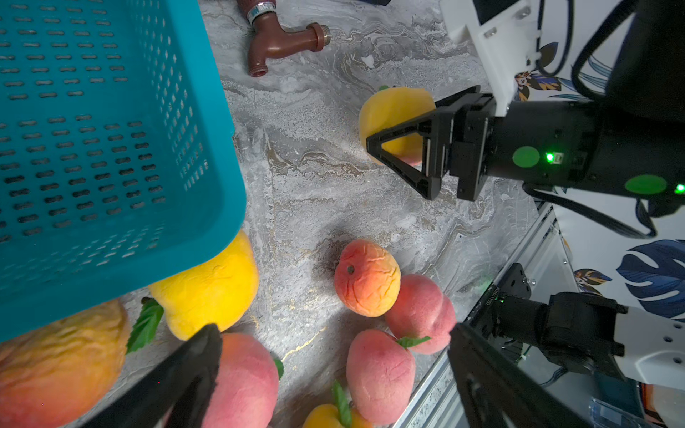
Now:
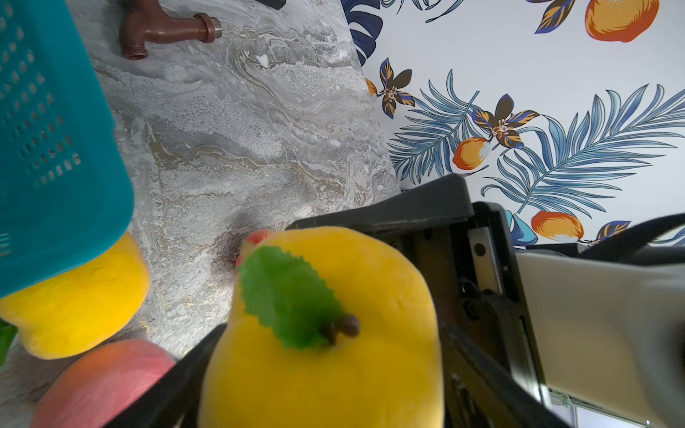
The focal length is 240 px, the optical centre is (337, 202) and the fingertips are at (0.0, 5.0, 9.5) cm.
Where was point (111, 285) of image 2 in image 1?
[227, 282]
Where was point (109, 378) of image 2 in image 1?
[221, 371]
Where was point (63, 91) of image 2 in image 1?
[198, 104]
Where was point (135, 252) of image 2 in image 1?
[247, 253]
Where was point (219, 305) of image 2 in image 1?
[318, 313]
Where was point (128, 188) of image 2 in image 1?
[243, 191]
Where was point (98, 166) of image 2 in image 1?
[220, 169]
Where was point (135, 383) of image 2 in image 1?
[241, 382]
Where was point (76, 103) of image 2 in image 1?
[207, 113]
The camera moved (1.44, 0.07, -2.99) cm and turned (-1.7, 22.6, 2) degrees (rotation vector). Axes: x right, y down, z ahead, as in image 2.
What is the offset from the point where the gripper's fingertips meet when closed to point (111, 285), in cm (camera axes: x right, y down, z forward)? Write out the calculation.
In image 1: (227, 282)
Lens distortion: small
Without the rotation = (227, 282) rotated by (1.7, -22.6, -2) degrees = (85, 306)
Shift in x = 85 - 111 = -26 px
Pixels from centre = 85 - 337 = -252 px
Depth = (focal length * move right - pixels from centre * move ahead) / shift = (240 * 1.44 - (-252) * (-2.99)) / (-26) = (345.6 - 753.48) / (-26) = -407.88 / (-26) = 15.7 cm
Right of the camera: about -14.8 cm
Down from the camera: about 5.1 cm
From the fingertips = (right, down, depth) - fingertips = (-14.8, 5.1, 15.7) - (0.0, 5.0, 9.5) = (-14.8, 0.1, 6.2) cm
Between the fingers? no
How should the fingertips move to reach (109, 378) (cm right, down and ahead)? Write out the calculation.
In image 1: (221, 371)
Lens distortion: small
Without the rotation = (221, 371) rotated by (1.7, -22.6, -2) degrees = (82, 423)
Shift in y = 423 - 378 = 45 px
Pixels from centre = 423 - 202 = 221 px
Depth = (focal length * move down - pixels from centre * move ahead) / shift = (240 * 0.07 - 221 * (-2.99)) / 45 = (16.8 - (-660.79)) / 45 = 677.59 / 45 = 15.1 cm
Right of the camera: about -14.4 cm
Down from the camera: about 10.5 cm
From the fingertips = (right, down, depth) - fingertips = (-14.4, 10.5, 15.1) - (0.0, 5.0, 9.5) = (-14.4, 5.5, 5.6) cm
Between the fingers? no
